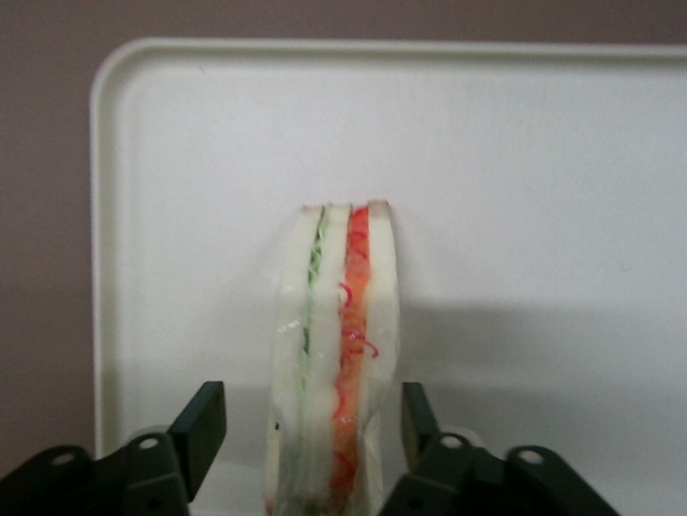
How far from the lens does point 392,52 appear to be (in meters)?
0.214

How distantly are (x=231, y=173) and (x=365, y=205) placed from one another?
7.4 centimetres

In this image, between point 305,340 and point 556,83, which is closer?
point 305,340

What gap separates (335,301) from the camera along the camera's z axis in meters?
0.157

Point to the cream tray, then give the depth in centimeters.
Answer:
(537, 161), 21.5 centimeters

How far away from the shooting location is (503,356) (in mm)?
222

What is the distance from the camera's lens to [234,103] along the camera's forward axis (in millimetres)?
220

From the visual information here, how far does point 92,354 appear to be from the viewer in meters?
0.234

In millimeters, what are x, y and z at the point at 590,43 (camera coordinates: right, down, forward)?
(124, -112, 210)

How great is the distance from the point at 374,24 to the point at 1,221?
0.231m

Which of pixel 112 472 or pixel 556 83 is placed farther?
pixel 556 83

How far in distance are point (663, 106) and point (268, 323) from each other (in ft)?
0.763

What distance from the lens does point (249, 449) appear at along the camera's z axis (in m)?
0.231

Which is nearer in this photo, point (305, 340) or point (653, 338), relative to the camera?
point (305, 340)

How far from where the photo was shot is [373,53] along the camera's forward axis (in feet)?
0.705

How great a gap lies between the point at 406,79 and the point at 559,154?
8.8 centimetres

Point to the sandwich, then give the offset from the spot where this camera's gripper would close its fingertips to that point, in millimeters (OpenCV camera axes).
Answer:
(332, 354), offset (7, -20, -14)

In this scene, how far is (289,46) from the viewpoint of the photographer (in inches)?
8.41

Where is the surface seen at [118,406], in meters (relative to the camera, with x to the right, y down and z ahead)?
(-0.128, 0.081, 0.233)
